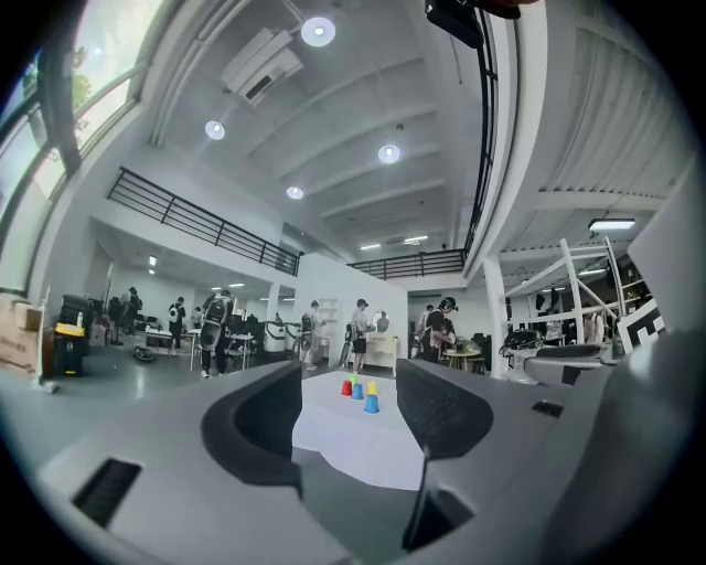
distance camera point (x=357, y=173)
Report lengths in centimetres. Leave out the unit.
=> 529.9
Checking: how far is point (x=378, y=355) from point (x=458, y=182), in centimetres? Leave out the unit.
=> 585.7
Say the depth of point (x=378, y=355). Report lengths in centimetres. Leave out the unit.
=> 415.0
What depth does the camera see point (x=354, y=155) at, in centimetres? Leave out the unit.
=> 467.9
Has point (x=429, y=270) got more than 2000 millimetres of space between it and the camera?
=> Yep
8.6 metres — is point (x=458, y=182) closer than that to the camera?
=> Yep
